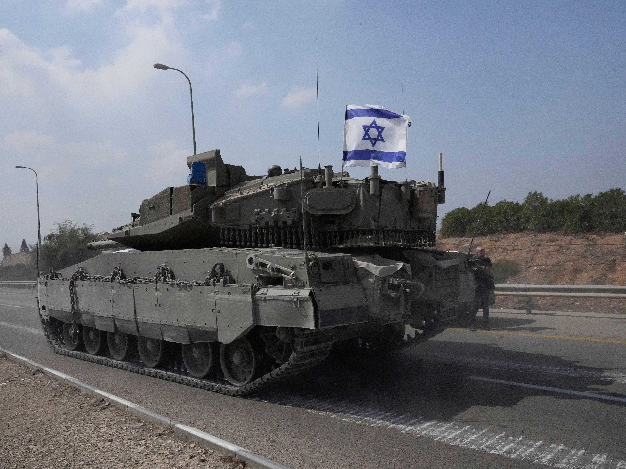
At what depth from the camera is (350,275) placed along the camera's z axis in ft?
21.6

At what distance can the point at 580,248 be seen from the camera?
65.2ft

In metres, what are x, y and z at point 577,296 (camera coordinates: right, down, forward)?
(5.84, 1.37, 12.57)

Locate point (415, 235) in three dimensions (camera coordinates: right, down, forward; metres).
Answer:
(1.52, 0.02, 8.43)

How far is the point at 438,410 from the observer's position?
600 centimetres

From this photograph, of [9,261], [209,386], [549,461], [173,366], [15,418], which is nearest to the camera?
[549,461]

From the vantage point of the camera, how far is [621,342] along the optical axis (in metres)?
9.47

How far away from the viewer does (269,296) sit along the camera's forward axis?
6.39m

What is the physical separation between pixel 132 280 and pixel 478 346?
588 centimetres

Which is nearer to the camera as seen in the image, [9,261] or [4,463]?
[4,463]

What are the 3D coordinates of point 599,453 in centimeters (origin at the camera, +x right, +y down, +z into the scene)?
(235, 179, 467)

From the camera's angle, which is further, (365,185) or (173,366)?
(173,366)

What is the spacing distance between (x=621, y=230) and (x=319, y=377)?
16.7 metres

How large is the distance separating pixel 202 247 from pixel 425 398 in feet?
14.8

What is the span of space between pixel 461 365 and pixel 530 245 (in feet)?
47.4

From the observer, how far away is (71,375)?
28.6 ft

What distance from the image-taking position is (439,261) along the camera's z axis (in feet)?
25.6

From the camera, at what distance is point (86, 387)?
7.24 meters

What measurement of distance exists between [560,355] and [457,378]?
226cm

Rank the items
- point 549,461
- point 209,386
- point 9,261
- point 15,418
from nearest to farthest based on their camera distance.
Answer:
point 549,461 → point 15,418 → point 209,386 → point 9,261

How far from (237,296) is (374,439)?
99.4 inches

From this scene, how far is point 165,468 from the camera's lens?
14.7ft

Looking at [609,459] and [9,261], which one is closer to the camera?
[609,459]
